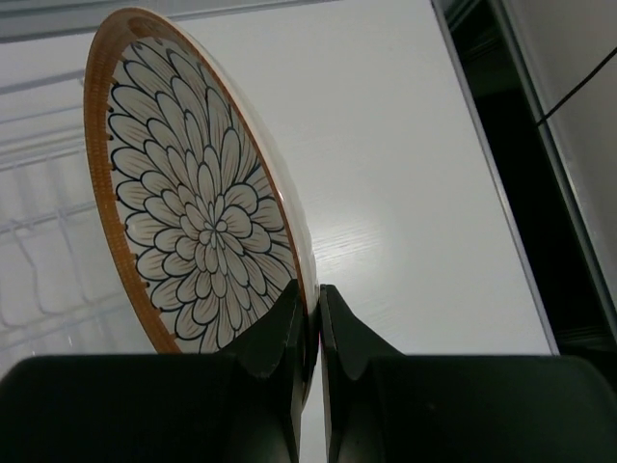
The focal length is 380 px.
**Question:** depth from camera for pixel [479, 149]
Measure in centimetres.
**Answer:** About 52.2 cm.

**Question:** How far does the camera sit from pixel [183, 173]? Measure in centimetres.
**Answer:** About 21.0 cm.

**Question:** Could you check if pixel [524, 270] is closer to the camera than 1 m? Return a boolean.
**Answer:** True

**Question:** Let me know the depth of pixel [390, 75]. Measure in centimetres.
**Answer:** About 50.5 cm.

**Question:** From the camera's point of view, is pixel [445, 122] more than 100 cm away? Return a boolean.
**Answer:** False

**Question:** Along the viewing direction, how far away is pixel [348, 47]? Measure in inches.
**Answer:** About 19.5 in.

